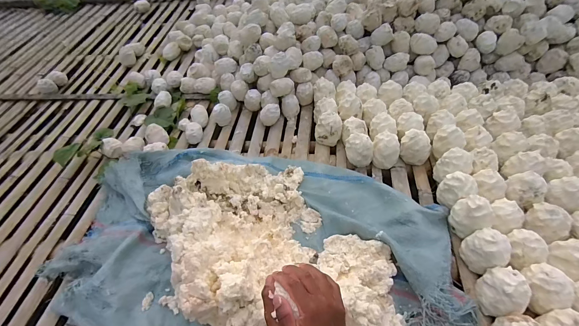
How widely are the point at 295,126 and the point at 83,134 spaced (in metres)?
0.81

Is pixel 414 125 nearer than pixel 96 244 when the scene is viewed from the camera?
No

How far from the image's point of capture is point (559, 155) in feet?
2.67

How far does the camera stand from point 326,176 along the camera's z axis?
33.87 inches

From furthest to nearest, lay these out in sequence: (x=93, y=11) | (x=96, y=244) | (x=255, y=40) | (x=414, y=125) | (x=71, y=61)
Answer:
(x=93, y=11), (x=71, y=61), (x=255, y=40), (x=414, y=125), (x=96, y=244)

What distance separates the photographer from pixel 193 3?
1696 mm

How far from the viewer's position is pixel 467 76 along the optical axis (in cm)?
107.4

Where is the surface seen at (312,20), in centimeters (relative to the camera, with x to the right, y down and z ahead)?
(9.3, -57.8, 113.4)

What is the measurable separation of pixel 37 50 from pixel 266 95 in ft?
4.63

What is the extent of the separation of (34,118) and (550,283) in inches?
68.45

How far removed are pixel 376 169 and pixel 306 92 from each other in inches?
15.22

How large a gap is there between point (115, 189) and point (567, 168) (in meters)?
1.25

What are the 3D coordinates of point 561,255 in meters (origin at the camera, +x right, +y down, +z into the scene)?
(0.587, 0.200, 0.603)

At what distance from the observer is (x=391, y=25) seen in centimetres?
107.7

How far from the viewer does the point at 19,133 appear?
3.572ft

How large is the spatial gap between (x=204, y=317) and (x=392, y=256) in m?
0.45

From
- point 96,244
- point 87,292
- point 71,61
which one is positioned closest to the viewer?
point 87,292

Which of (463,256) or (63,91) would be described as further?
(63,91)

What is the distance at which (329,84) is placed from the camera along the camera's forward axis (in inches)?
40.25

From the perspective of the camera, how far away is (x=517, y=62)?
101.0cm

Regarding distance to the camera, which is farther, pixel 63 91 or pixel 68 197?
pixel 63 91

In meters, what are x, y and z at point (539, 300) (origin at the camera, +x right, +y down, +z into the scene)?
(0.509, 0.279, 0.569)

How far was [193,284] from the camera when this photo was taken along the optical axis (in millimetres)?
543
